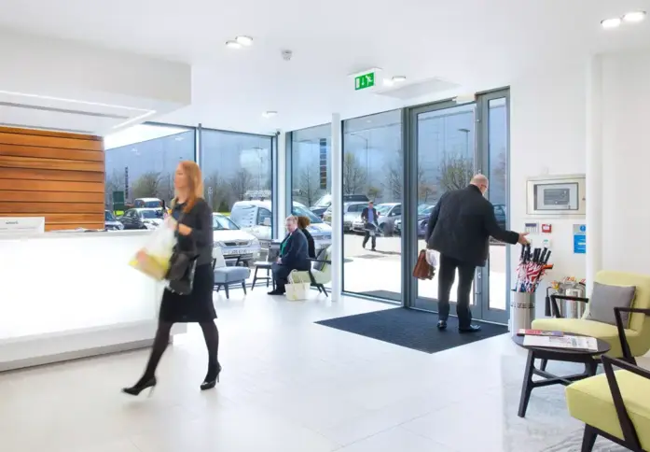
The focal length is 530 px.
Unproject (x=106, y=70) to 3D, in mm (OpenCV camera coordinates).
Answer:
(-1913, -1361, 4609)

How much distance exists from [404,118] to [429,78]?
1482 mm

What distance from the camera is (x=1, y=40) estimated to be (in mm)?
4129

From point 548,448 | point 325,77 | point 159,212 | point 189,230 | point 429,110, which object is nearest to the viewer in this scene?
point 548,448

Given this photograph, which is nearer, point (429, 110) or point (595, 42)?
point (595, 42)

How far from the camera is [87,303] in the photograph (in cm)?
446

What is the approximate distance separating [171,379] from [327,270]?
170 inches

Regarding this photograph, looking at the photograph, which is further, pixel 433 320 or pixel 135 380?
pixel 433 320

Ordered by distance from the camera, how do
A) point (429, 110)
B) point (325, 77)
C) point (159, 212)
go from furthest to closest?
point (159, 212) → point (429, 110) → point (325, 77)

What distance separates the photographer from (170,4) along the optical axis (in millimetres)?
3594

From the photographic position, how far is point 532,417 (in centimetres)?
320

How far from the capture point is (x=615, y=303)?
396 cm

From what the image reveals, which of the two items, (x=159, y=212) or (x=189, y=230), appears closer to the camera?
(x=189, y=230)

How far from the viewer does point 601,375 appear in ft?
8.93

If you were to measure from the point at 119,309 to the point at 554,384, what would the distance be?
3.56 m

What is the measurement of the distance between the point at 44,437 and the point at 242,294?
16.7 feet

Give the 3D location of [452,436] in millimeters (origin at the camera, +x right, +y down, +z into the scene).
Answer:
(715, 1176, 2941)

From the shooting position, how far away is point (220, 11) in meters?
3.74

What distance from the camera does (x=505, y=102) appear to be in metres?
5.93

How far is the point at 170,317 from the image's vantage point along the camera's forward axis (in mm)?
3488

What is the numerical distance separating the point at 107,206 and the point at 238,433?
5.57 meters

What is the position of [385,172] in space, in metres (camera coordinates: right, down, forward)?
(0.87, -0.77, 7.51)

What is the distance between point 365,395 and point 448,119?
410 centimetres
